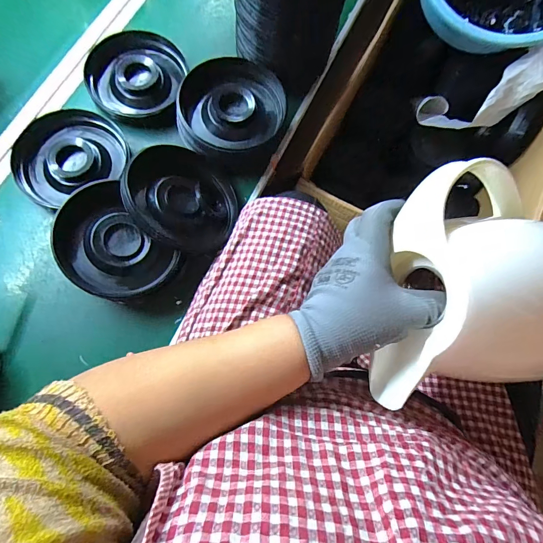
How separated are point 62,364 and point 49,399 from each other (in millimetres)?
264

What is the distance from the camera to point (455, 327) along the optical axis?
229 mm

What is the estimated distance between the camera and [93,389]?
0.221m

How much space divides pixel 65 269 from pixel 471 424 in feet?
1.688

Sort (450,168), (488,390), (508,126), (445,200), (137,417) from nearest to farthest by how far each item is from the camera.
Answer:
1. (137,417)
2. (445,200)
3. (450,168)
4. (488,390)
5. (508,126)

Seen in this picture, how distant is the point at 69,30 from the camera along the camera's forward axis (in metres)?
0.638

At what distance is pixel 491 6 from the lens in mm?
708

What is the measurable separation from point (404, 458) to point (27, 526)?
211mm

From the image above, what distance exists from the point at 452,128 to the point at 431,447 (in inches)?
30.52

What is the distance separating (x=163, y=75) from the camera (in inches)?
22.07

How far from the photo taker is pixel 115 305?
481 millimetres

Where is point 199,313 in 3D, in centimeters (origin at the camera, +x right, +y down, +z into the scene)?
(-8.9, 5.2, 42.0)

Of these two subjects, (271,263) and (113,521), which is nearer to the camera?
(113,521)

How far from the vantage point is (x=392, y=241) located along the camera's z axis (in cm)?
27.2

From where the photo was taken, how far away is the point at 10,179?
0.485 metres

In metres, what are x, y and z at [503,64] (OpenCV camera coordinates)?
(0.510, -0.455, 0.750)

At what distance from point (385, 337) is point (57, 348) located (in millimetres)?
420

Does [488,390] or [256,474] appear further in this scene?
[488,390]

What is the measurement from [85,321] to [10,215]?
0.620 ft

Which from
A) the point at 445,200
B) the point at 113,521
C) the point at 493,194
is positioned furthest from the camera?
the point at 493,194

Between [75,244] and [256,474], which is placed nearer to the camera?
[256,474]

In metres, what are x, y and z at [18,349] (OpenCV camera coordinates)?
(-0.330, 0.102, 0.445)

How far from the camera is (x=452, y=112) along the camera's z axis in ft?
2.859
